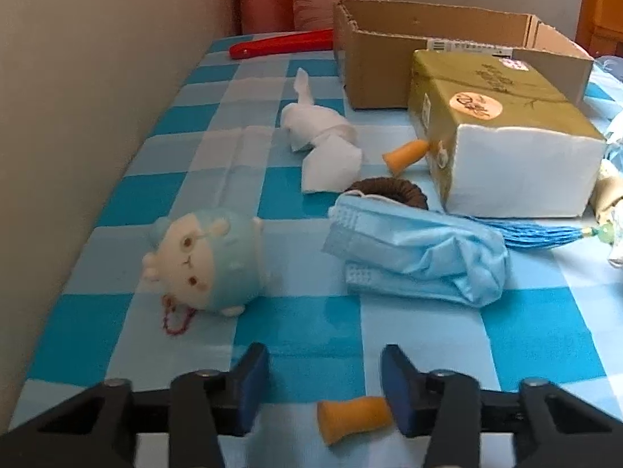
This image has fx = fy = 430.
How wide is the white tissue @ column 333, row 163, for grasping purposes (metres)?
The white tissue @ column 333, row 163: about 0.034 metres.

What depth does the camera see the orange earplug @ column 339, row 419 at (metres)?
Close to 0.139 metres.

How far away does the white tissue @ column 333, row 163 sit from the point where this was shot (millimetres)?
Close to 243 millimetres.

